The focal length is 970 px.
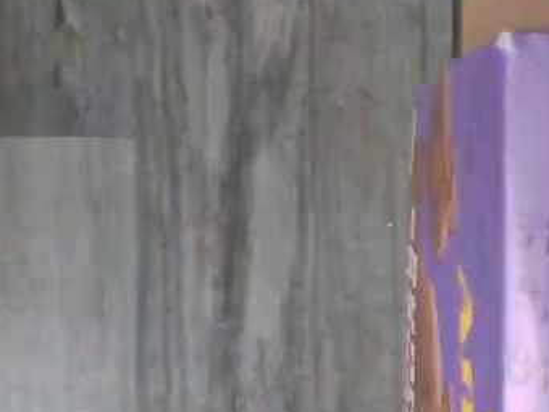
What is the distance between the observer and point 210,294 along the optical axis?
16.57 inches

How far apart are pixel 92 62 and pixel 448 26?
0.15 metres

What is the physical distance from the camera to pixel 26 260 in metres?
0.43

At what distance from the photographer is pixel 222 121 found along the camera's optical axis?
41.5 cm

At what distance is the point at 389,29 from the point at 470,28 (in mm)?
76

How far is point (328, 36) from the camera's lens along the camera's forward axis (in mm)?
405

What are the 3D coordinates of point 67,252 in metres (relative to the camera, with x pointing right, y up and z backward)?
(-0.088, -0.020, -0.430)

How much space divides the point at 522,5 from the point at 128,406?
23.7cm

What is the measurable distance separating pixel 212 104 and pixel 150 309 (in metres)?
0.09

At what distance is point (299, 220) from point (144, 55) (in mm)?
96

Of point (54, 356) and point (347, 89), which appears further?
point (54, 356)

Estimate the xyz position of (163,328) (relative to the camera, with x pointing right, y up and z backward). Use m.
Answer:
(-0.047, -0.052, -0.425)

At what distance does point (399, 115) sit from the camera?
402mm

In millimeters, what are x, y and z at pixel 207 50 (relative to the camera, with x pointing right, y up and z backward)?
(-28, 66, -414)

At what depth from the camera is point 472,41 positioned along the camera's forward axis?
0.33m

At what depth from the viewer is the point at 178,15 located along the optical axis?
415mm

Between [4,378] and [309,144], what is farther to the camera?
[4,378]

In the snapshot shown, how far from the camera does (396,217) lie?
40.5 centimetres

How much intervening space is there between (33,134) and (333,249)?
138mm

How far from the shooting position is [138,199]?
0.42 metres
